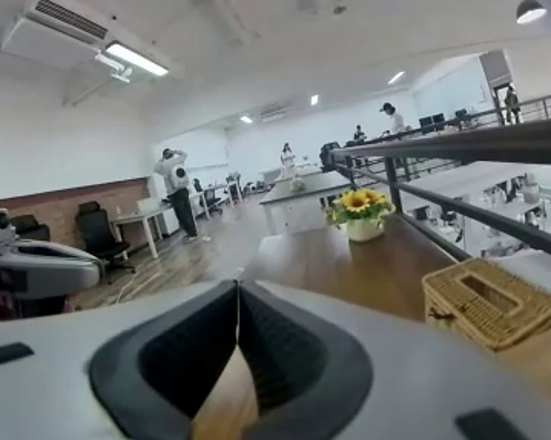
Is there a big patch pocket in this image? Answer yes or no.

no

Is the spot at pixel <125, 95> at less than 8 feet from the camera? Answer yes or no.

no

Checking: how far is the yellow flower pot at <361, 212> from the spot at pixel <257, 83>?

12.5 feet

How far is the spot at pixel <57, 36> from where the picture was taken?

3.6 feet

